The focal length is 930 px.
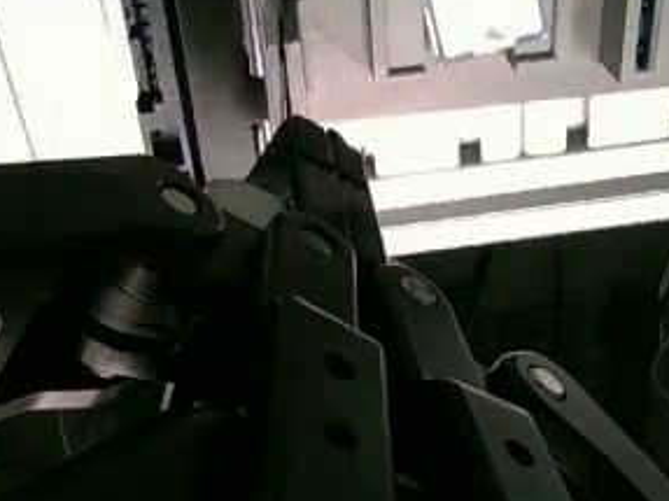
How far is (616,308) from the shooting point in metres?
1.434

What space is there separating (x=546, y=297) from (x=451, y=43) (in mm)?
1142

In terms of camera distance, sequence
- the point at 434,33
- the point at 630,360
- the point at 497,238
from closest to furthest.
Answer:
the point at 434,33, the point at 497,238, the point at 630,360

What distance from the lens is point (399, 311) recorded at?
0.398 ft

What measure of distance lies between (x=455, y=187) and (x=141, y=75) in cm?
21.3

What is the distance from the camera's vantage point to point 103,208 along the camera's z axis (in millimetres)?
103

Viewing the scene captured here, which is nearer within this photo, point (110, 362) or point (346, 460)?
point (346, 460)

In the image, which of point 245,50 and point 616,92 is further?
point 616,92

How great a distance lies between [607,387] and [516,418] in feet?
4.891

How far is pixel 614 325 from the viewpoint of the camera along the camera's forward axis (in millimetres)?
1450

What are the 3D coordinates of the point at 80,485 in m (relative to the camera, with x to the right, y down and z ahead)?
(-0.021, 0.019, 0.074)

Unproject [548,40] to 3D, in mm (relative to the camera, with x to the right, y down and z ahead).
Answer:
(70, -70, 313)

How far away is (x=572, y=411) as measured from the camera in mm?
120

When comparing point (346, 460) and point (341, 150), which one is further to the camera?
point (341, 150)

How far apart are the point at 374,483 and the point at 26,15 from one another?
273 millimetres

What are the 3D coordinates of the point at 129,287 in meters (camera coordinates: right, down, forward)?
(-0.024, 0.004, 0.107)

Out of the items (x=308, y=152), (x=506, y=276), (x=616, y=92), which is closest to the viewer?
(x=308, y=152)

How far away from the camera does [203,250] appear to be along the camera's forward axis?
113 mm

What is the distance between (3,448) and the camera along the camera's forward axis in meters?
1.482

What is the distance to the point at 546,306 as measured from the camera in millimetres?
1414

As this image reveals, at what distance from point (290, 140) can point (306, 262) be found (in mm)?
44

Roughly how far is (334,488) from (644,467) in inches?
2.15

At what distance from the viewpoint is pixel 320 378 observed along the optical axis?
91 mm
